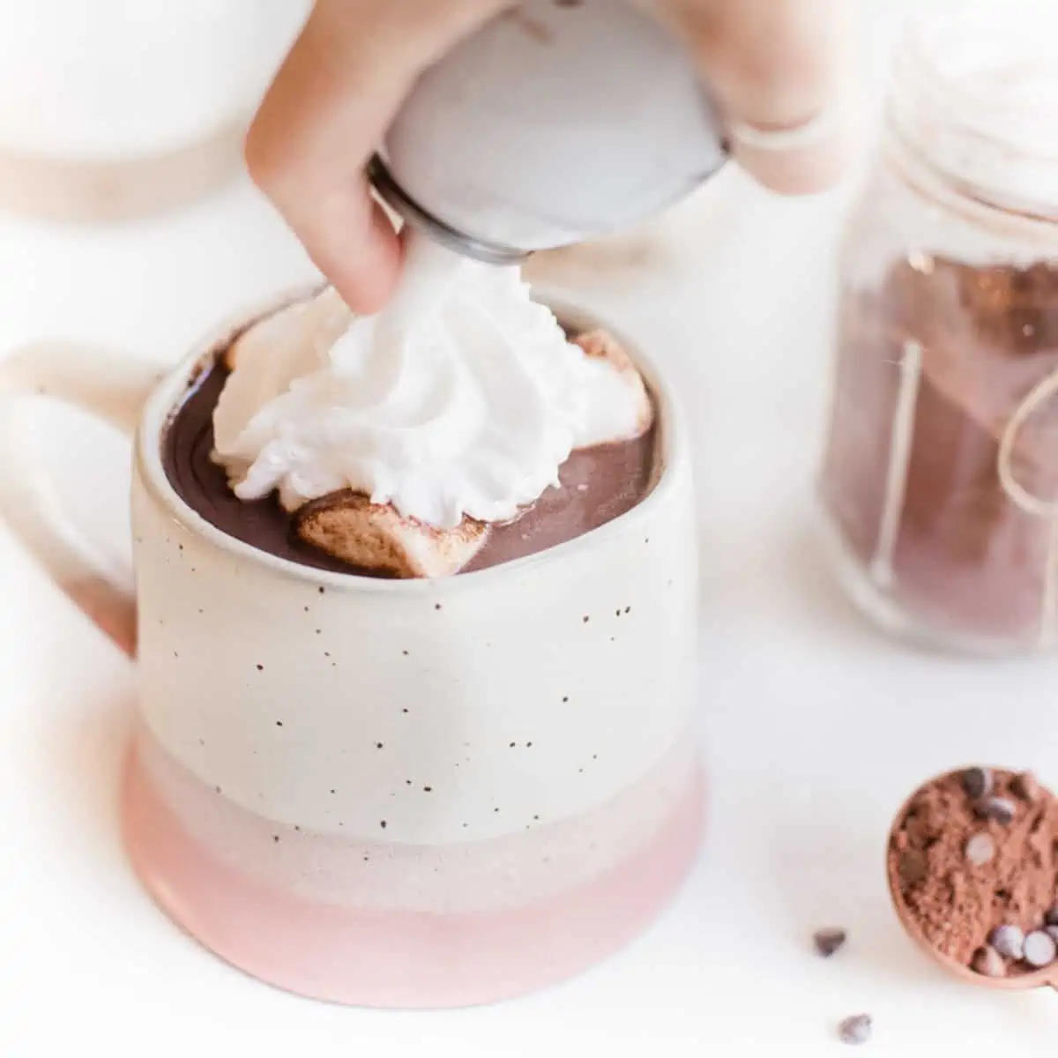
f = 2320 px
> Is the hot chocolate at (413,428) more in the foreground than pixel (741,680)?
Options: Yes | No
Yes
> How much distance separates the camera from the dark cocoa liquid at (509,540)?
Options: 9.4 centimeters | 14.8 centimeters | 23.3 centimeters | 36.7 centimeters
36.7 centimeters
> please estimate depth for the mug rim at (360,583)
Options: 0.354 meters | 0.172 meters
0.354 meters
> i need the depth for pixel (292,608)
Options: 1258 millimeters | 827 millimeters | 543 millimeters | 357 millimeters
357 millimeters
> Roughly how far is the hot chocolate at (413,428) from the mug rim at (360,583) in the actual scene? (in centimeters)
2.7 centimeters
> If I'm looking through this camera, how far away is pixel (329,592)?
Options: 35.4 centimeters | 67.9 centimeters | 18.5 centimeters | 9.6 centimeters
35.4 centimeters
